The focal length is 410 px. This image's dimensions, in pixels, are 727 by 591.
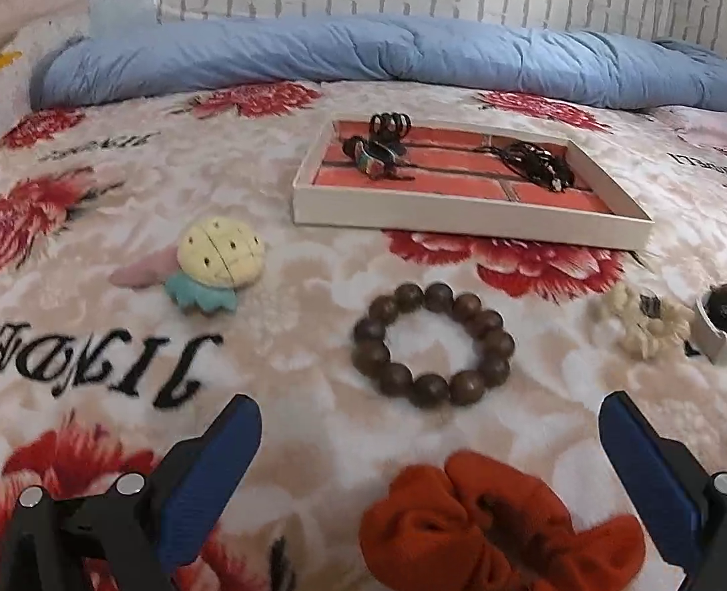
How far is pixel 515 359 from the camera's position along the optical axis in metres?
0.230

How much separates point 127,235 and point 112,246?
0.066 ft

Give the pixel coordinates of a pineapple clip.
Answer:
[217, 264]

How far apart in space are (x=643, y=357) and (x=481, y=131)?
0.384 meters

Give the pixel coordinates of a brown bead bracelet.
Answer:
(429, 353)

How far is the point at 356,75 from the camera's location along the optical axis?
32.20 inches

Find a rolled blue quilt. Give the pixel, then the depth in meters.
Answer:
[388,57], 0.794 meters

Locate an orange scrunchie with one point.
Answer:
(498, 555)

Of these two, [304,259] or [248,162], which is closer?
[304,259]

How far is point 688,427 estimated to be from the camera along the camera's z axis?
0.568ft

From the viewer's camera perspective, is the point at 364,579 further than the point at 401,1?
No

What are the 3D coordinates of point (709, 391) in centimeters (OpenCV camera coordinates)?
(21.9, 6.6, 19.1)

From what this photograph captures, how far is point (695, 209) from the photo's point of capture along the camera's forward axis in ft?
1.347

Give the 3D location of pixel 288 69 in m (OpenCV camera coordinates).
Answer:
(-0.180, -0.483, 0.792)

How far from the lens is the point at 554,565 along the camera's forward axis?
106 mm

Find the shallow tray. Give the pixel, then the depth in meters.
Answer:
(462, 210), 0.319 meters

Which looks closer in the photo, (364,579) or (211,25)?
(364,579)

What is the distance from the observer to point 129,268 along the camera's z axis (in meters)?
0.289

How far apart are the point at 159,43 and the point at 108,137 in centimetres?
37.4

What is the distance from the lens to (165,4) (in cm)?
97.6

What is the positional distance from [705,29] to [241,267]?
5.332ft

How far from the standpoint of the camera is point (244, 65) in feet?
2.533
